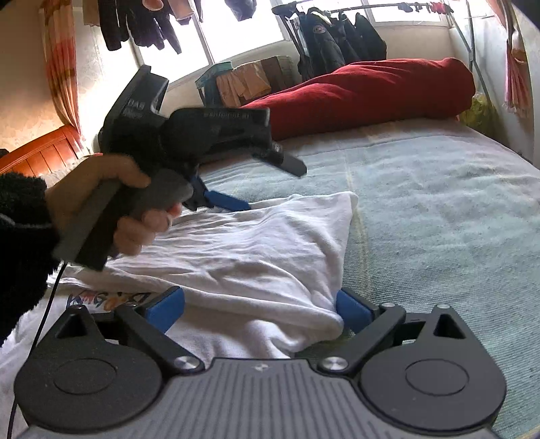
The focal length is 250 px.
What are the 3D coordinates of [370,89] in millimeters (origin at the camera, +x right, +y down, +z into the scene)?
(247, -322, 460)

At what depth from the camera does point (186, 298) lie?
16.8 cm

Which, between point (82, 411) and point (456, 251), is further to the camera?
point (456, 251)

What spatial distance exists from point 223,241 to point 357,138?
1.165ft

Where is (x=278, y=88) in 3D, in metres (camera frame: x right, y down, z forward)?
(0.124, -0.984, 1.518)

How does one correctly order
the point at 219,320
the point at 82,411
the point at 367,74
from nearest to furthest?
1. the point at 82,411
2. the point at 219,320
3. the point at 367,74

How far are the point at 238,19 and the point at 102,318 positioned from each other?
2.282 meters

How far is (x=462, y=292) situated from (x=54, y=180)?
5.608 feet

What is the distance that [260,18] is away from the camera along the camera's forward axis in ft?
5.478

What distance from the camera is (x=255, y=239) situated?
201 millimetres

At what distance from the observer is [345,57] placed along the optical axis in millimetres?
1247

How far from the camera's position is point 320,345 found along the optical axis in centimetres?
12.5

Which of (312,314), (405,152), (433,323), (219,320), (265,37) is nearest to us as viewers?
(433,323)

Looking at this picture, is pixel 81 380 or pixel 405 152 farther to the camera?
pixel 405 152

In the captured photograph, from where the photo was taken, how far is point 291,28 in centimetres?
124.2

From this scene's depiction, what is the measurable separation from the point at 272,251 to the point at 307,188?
0.485 feet

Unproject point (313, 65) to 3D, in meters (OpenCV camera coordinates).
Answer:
(0.287, -0.916, 1.142)

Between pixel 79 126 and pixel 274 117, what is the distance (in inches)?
66.95

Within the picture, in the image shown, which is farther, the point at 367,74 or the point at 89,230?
the point at 367,74

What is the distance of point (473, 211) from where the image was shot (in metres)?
0.164

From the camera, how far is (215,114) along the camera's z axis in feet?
0.510

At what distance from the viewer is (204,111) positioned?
0.154 m

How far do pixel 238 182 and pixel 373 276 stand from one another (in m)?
0.291
